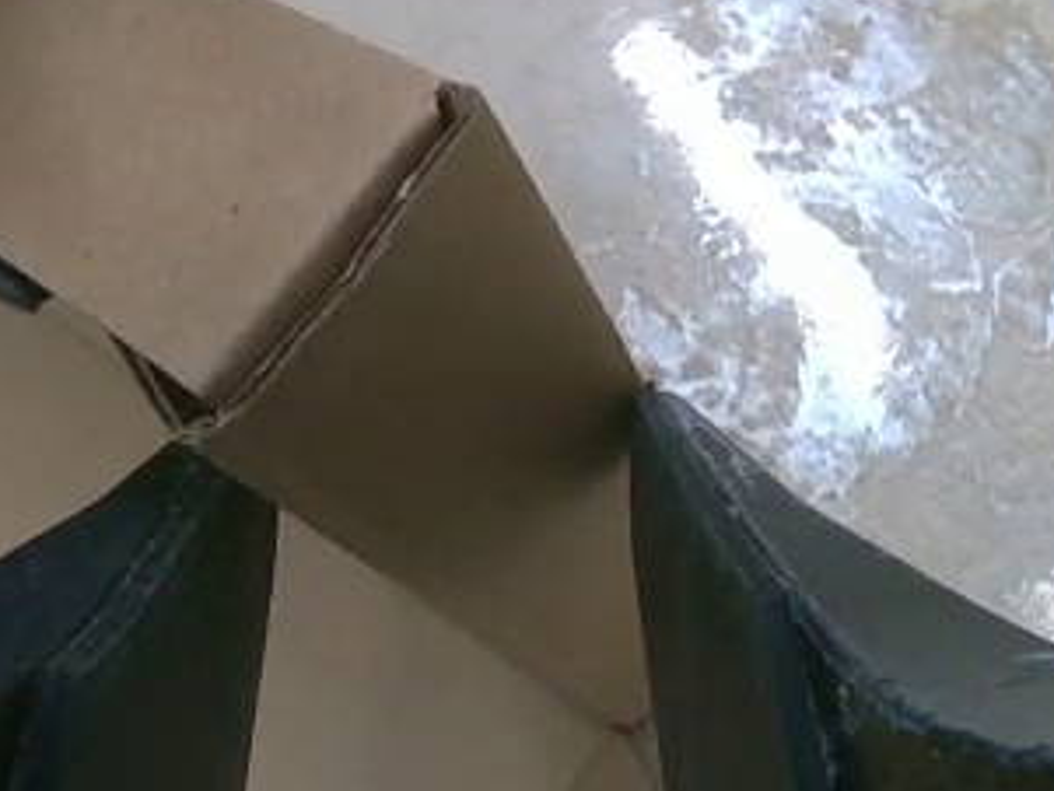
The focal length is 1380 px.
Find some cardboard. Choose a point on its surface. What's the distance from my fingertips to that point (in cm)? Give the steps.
Where the fingertips would meet: pixel (449, 418), depth: about 14.9 cm
Cardboard: pixel (306, 222), depth: about 9.9 cm
Forward = object depth - fingertip depth = 9.9 - 14.9 = -5.0 cm
Right of the fingertips: about -1.0 cm
Down from the fingertips: about -2.0 cm
Straight-line distance = sqrt(forward^2 + right^2 + down^2) = sqrt((-5.0)^2 + (-1.0)^2 + (-2.0)^2) = 5.5 cm
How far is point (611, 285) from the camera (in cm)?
24.5
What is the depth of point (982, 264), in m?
0.224
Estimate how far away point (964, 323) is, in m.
0.222
